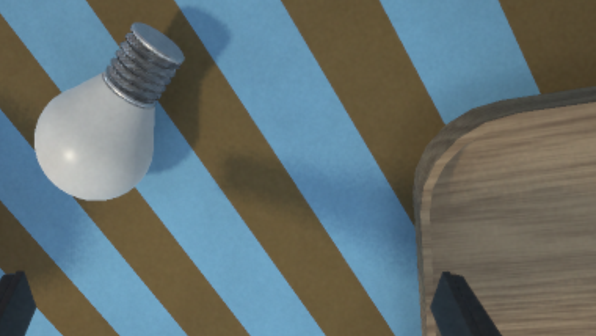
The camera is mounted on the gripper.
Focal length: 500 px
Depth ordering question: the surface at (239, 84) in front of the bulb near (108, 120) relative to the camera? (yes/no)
no

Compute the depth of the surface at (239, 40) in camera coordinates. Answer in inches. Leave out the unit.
6.1

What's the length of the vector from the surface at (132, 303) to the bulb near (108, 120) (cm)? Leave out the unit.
8.9

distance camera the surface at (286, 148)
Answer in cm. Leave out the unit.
16.6

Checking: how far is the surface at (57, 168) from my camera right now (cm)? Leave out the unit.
13.5

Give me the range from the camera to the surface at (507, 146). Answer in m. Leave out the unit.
0.159

